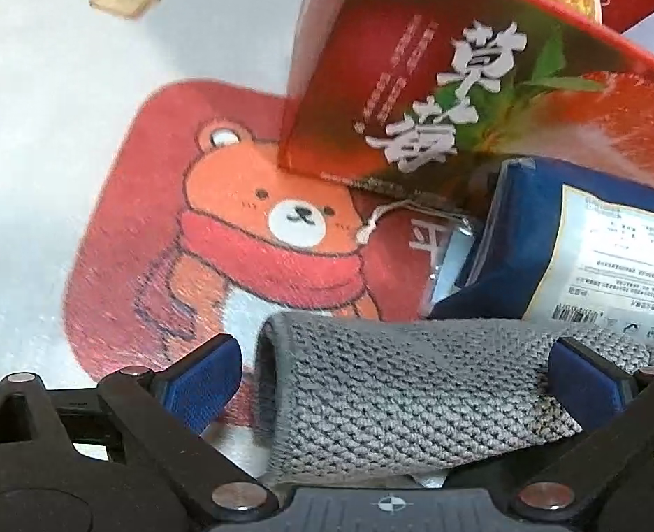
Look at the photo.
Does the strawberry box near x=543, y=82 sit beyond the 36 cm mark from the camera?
no
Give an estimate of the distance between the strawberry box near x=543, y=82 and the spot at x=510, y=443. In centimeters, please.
12.9
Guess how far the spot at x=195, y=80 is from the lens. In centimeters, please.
23.8
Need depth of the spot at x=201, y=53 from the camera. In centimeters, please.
25.1
